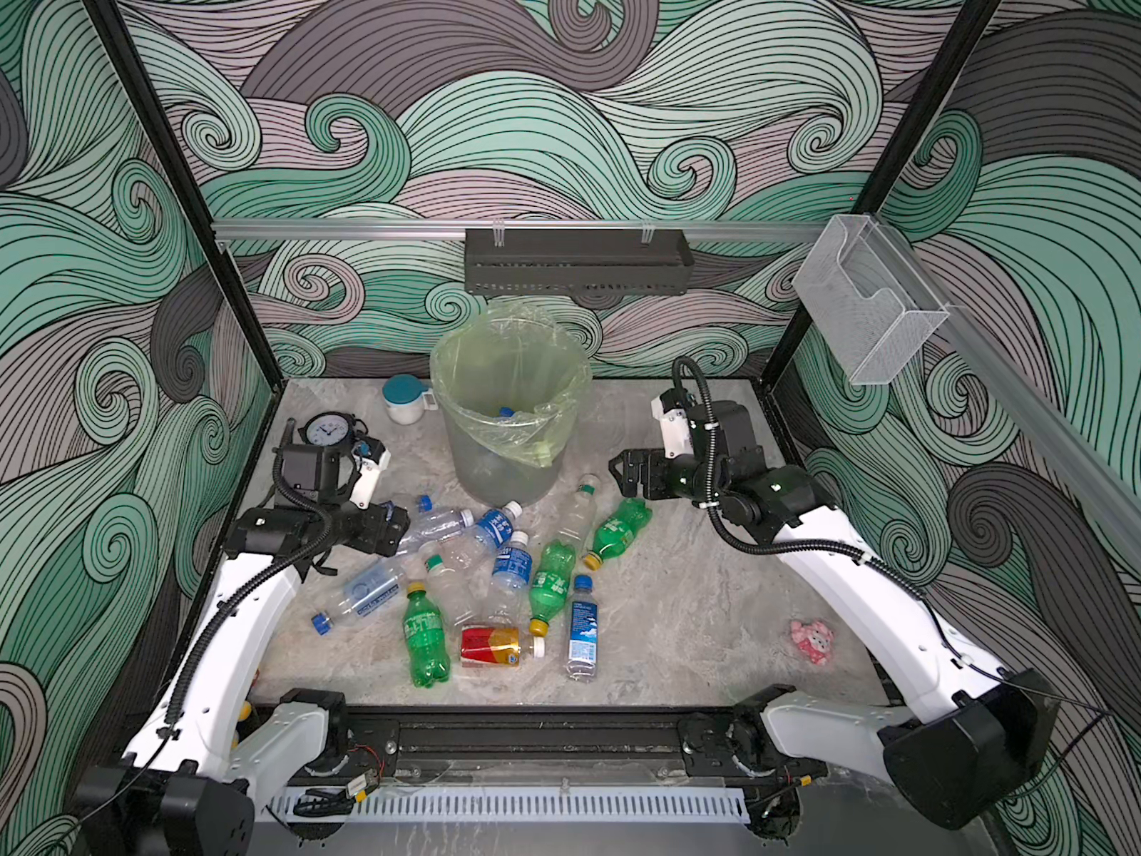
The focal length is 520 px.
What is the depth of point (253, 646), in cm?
45.9
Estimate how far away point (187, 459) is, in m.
0.94
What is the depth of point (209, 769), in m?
0.39
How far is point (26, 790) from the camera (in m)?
0.62
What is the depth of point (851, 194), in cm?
93.4
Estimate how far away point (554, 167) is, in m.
0.89
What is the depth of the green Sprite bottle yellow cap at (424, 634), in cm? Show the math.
Edge pixels: (417, 582), (432, 685)
Physical size ≈ 16.2 cm
Apparent size = √((432 - 417)² + (685 - 582)²) = 104 px
Depth = focal length · physical size / apparent size = 520 · 16.2 / 104 = 81.0 cm
